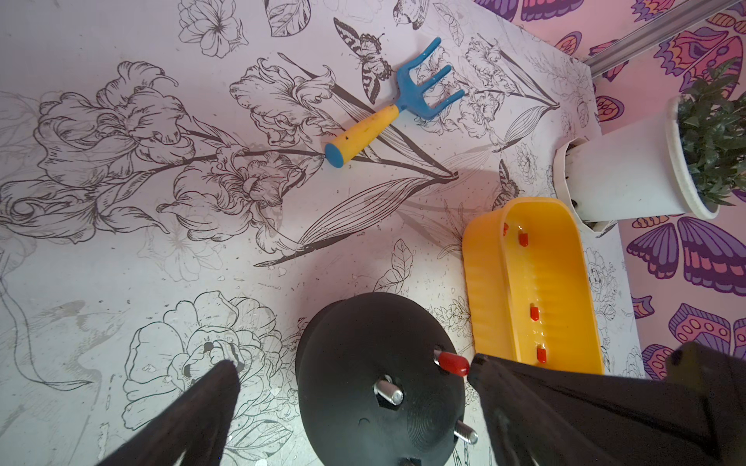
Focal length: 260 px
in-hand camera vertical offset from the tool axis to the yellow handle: up by 4.7cm
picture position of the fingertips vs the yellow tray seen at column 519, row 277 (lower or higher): lower
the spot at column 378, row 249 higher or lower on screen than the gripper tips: higher
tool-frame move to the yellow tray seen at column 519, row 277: right by 23.1cm, down by 14.2cm and forward by 24.6cm
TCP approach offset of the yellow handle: 20.9cm
